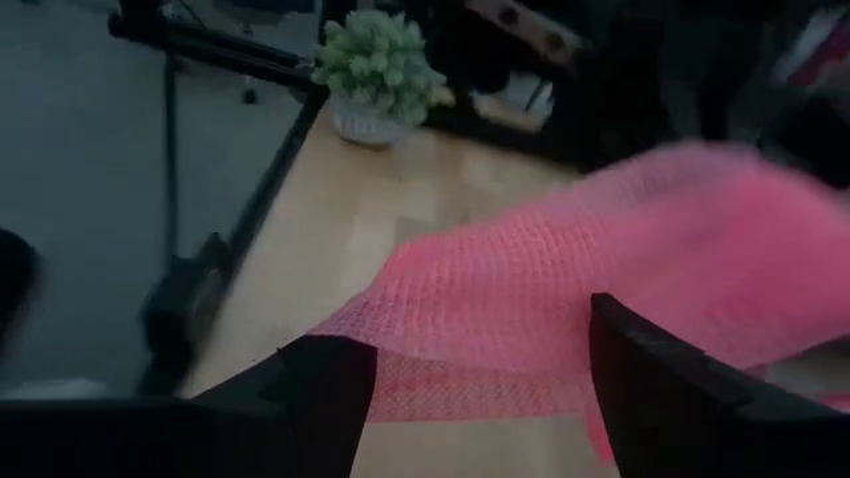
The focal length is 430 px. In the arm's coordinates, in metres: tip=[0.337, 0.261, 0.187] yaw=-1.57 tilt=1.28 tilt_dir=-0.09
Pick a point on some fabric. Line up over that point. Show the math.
Fabric: pixel (473, 339)
Going straight down, the gripper lands at: (471, 315)
Offset right in the image ~ -0.001 m
Offset up in the image ~ -0.008 m
Image right, in the arm's axes = (cos(yaw), sin(yaw)) = (cos(-1.57), sin(-1.57)) = (0.001, -1.000)
Image up, in the arm's axes = (-sin(yaw), cos(yaw)) = (1.000, 0.001)
Move = offset right * image right + offset up * image up = -0.001 * (0.001, -1.000) + (-0.008) * (1.000, 0.001) = (-0.008, 0.001) m
Goal = tip + move = (0.337, 0.261) + (-0.008, 0.001) = (0.329, 0.262) m
Length of the move = sqrt((-0.008)**2 + 0.001**2) = 0.008 m
Lined up before the move (within 0.02 m)? 0.008 < 0.02, so yes
